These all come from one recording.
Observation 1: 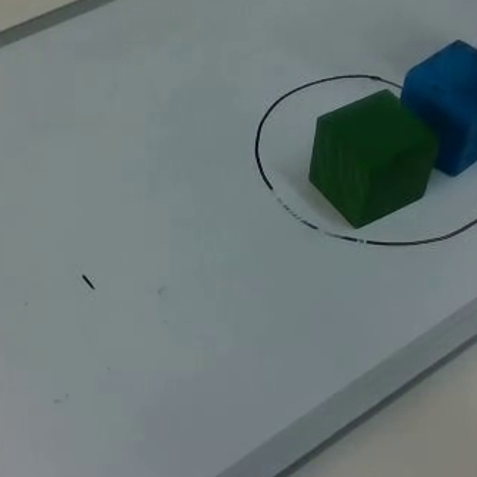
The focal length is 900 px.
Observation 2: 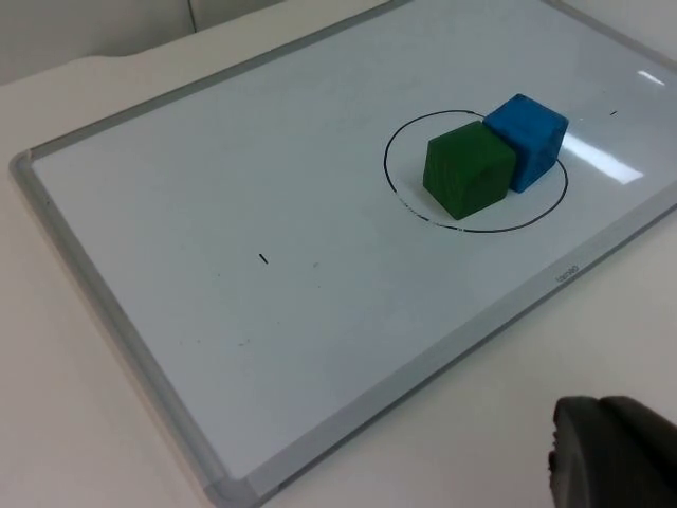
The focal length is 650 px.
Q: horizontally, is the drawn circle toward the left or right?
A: right
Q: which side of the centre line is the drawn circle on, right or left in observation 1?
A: right
